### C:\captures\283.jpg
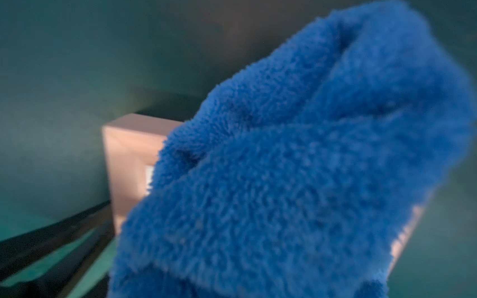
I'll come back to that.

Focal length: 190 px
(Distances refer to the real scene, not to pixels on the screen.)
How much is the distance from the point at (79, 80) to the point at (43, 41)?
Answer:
2.3 centimetres
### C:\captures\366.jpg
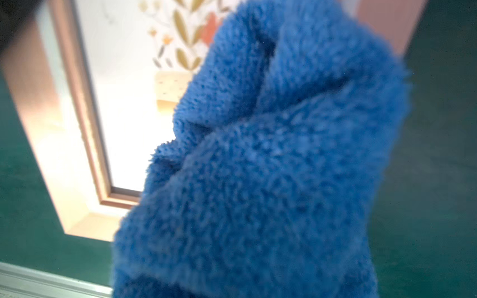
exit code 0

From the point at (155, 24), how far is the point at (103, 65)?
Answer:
3.2 centimetres
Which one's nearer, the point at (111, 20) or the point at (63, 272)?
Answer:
the point at (111, 20)
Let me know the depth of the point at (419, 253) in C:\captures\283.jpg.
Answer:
11.5 centimetres
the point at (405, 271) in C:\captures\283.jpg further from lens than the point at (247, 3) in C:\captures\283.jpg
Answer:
yes
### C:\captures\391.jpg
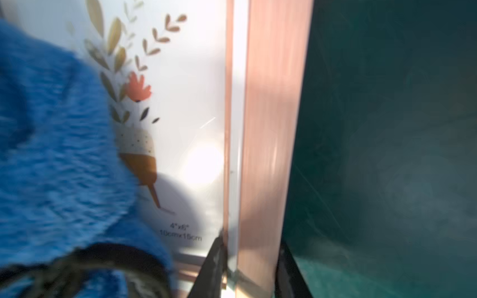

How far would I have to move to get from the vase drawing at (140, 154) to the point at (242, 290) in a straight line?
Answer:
7.4 centimetres
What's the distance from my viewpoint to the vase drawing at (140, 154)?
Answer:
8.6 centimetres
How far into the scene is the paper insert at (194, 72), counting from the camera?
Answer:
7.1 centimetres
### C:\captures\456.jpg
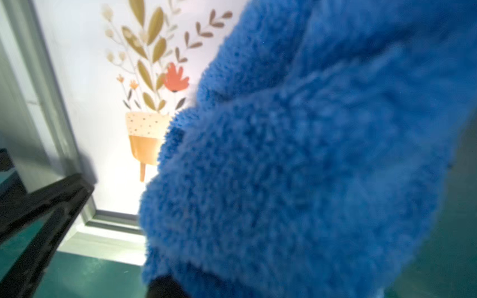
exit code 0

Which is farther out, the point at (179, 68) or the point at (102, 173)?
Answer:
the point at (102, 173)
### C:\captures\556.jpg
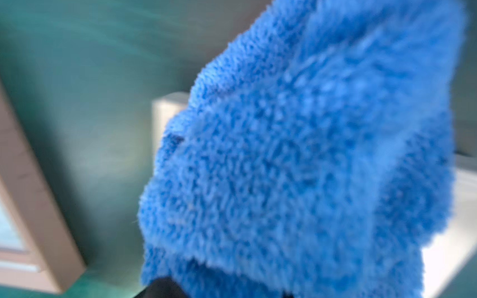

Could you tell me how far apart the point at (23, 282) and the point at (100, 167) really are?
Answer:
12.9 centimetres
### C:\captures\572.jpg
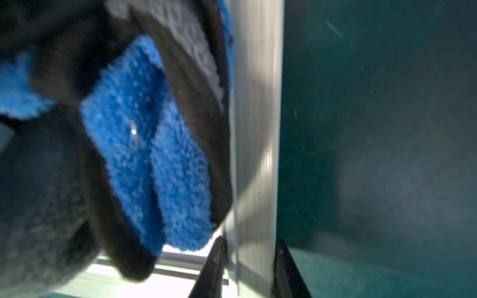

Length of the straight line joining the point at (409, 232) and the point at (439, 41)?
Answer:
7.8 centimetres
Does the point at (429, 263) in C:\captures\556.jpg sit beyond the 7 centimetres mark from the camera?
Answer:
yes
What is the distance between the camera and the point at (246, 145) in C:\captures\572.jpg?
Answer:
7.6 centimetres
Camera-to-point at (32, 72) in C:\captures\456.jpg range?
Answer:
8.6 centimetres
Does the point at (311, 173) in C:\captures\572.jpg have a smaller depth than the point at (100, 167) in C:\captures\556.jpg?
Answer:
yes
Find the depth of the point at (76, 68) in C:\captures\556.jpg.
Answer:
11.0 centimetres
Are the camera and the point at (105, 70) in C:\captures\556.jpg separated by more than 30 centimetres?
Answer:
no
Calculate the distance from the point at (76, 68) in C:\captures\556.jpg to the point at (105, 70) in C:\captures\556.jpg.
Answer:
1.9 centimetres
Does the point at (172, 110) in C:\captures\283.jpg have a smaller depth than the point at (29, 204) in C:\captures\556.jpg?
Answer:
yes
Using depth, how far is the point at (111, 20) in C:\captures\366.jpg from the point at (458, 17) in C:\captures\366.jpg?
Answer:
14.0 centimetres
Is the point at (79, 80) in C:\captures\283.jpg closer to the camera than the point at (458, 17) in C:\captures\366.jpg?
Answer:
no
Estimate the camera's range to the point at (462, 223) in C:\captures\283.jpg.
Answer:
10.6 centimetres
